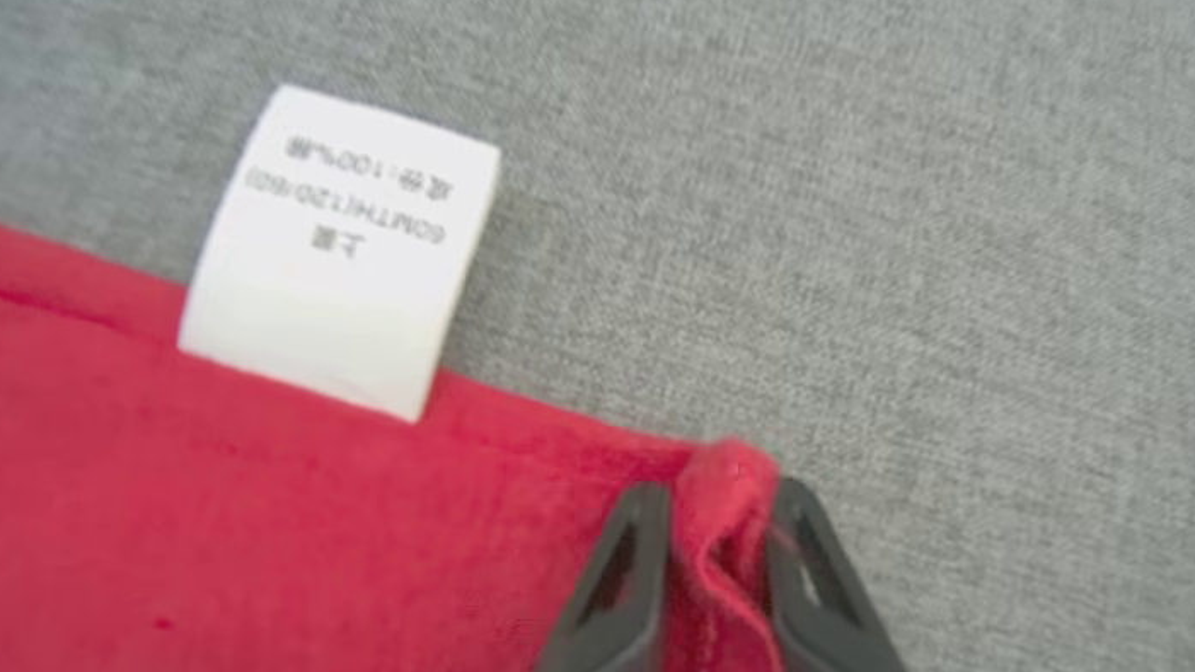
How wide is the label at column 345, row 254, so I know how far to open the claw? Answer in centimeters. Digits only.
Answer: 2.6
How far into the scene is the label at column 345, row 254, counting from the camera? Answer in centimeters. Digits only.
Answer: 8.8
